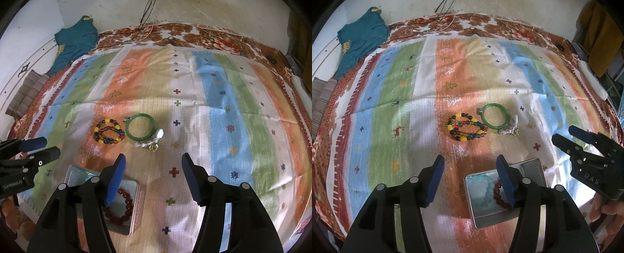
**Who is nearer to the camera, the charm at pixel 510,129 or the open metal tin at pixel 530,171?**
The open metal tin

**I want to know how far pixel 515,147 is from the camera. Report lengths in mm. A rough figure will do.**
268 millimetres

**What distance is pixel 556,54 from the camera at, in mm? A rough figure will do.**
588 millimetres

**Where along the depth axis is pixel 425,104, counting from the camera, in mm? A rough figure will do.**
275 millimetres

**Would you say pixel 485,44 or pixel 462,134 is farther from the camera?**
Pixel 485,44

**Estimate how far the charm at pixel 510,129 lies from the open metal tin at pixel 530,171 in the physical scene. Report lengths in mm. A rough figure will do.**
112 millimetres

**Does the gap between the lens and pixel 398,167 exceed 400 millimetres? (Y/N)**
N

